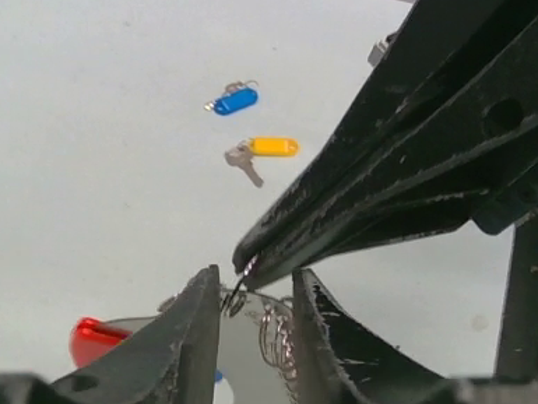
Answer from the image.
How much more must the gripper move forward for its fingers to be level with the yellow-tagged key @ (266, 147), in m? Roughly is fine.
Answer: 0.30
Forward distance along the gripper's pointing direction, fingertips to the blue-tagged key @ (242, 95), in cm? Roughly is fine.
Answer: 38
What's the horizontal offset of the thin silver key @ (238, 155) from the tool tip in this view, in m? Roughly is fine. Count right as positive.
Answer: -0.02
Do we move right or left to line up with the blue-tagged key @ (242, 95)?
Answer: left
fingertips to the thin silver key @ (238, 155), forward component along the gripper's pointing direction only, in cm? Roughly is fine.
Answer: 29
